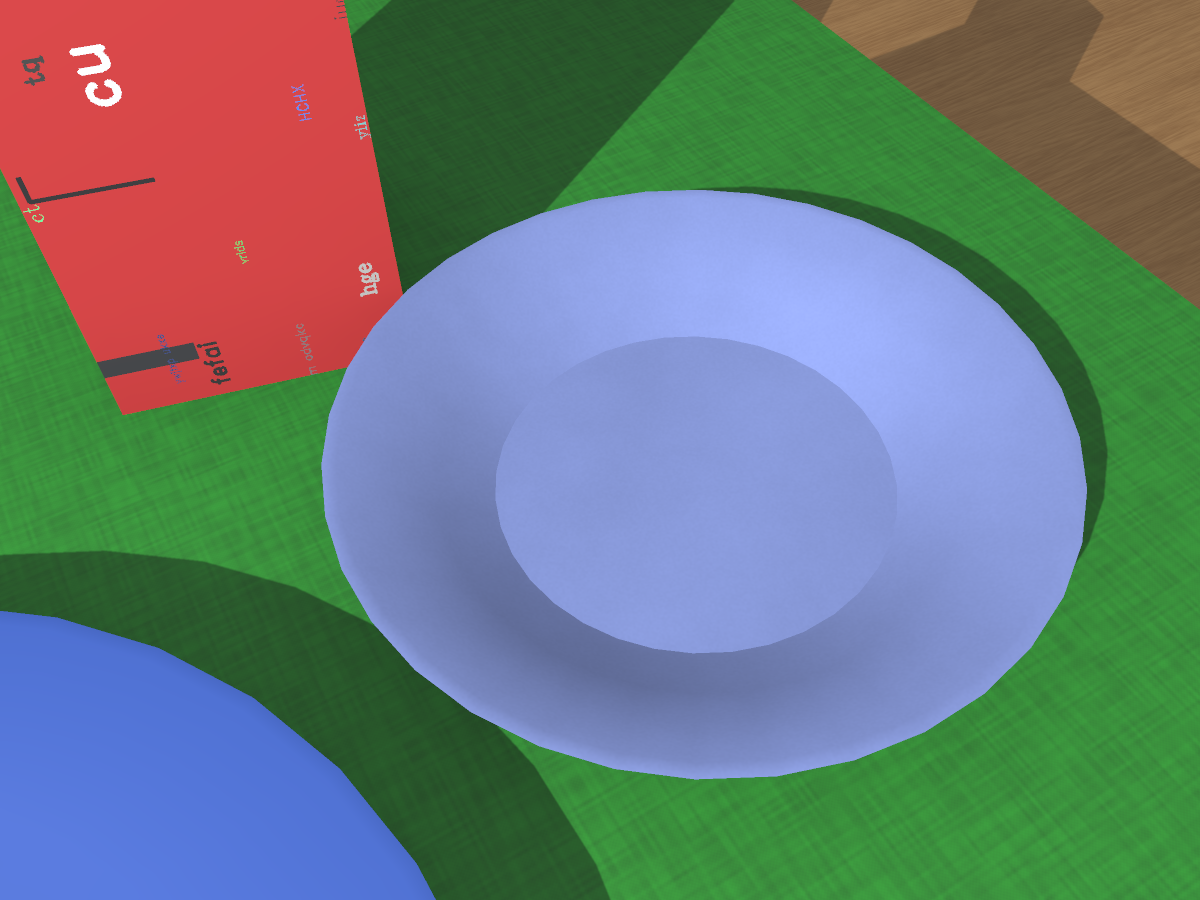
- the plate at [704, 484] depth (mm): 269
- depth of point [174, 650] (mm): 249
- estimated depth of point [140, 447] (mm): 285
- viewer distance to point [200, 417] (mm): 291
- point [81, 428] depth beyond point [95, 29] (mm): 70
- depth reading for point [723, 897] (mm): 214
